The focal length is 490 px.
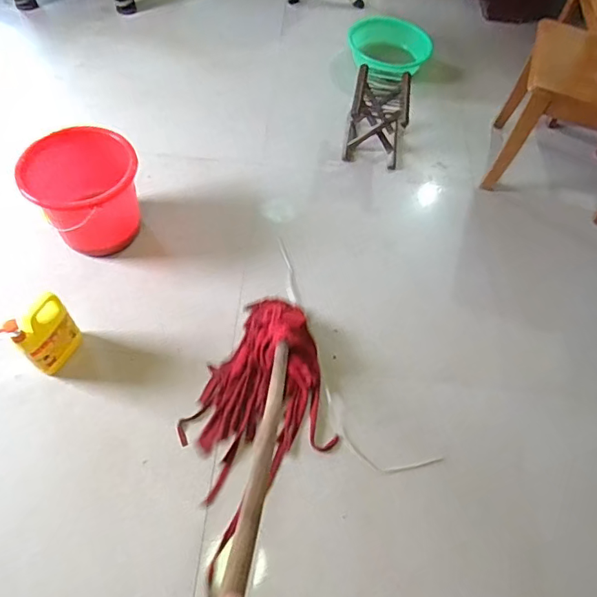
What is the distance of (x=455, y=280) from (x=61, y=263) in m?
1.213

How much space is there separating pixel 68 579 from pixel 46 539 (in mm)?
103

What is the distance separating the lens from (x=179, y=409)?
49.96 inches

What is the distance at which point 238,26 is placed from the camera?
2.293 m

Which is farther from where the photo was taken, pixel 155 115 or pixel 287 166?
pixel 155 115

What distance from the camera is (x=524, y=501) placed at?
4.401ft

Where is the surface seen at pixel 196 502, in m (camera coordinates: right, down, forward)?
(-0.241, 0.481, 1.155)

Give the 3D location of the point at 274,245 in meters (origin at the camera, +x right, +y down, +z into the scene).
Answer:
(-0.075, -0.169, 1.554)

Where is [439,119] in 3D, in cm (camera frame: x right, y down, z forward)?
(57.2, -72.7, 199.2)

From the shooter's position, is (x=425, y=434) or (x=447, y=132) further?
(x=447, y=132)

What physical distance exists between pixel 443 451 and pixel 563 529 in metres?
0.367

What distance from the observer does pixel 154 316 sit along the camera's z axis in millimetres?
1412

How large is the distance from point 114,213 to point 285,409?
750mm

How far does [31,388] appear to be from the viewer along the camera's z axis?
1.266 meters

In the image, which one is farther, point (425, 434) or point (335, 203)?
point (335, 203)

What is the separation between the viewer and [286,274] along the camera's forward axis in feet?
4.933

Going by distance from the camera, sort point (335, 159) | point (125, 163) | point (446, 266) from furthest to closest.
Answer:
point (335, 159)
point (446, 266)
point (125, 163)

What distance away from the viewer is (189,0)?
2.195 m

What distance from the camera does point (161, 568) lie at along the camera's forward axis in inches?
42.75

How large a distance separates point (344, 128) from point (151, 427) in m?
1.217

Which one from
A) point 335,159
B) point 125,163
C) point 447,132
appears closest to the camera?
point 125,163

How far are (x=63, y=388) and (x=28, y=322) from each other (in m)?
0.218

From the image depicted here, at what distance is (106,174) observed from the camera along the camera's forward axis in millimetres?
1353
